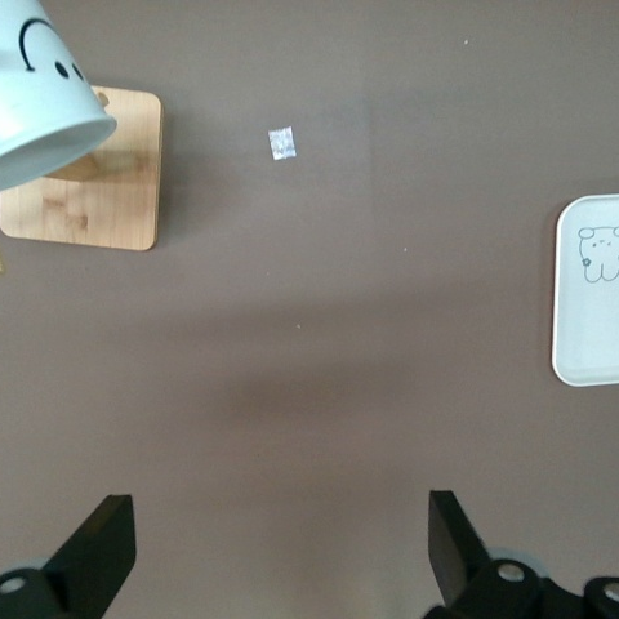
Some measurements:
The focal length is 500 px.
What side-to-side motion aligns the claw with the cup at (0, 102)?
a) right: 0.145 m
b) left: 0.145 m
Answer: b) left: 0.145 m
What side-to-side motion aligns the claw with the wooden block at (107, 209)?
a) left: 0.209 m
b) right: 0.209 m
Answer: a) left: 0.209 m
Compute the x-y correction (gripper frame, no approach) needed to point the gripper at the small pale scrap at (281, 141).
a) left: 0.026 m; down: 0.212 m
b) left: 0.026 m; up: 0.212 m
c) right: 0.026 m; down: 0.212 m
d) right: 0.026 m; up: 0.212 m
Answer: b) left: 0.026 m; up: 0.212 m
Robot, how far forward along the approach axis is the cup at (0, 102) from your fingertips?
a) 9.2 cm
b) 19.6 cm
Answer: a) 9.2 cm
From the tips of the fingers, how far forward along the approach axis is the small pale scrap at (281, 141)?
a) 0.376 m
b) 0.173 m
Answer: a) 0.376 m
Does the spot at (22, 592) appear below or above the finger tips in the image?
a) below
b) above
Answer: a) below
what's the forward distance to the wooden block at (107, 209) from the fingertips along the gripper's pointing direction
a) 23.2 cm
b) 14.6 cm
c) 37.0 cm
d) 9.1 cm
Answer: c) 37.0 cm
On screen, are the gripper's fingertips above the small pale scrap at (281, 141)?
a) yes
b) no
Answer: b) no
